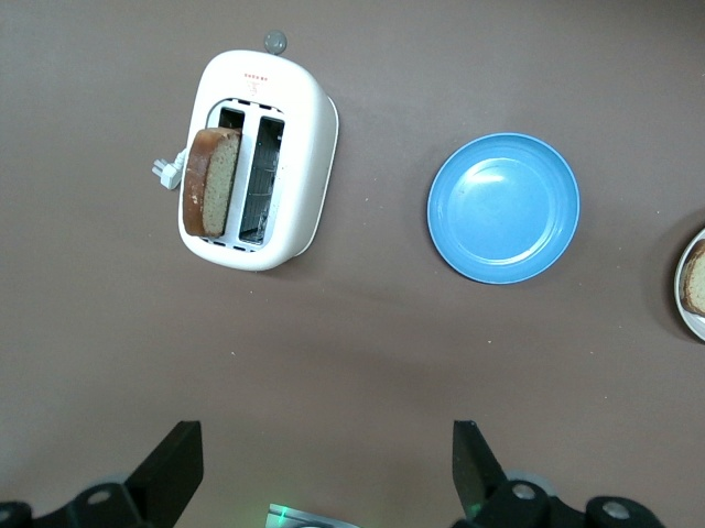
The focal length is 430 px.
From the wrist camera's view, if the gripper slides right, is it moving away from or toward the toaster seen at (256, 92)?
Options: toward | away from
away from
After spinning the image a half circle, would the slice seen at (209, 176) lie right or left of centre?
Options: right | left
right
Suppose the image were accidentally flipped left-to-right. On which side of centre would the slice seen at (209, 176) then be, right or left?
Options: right | left
right
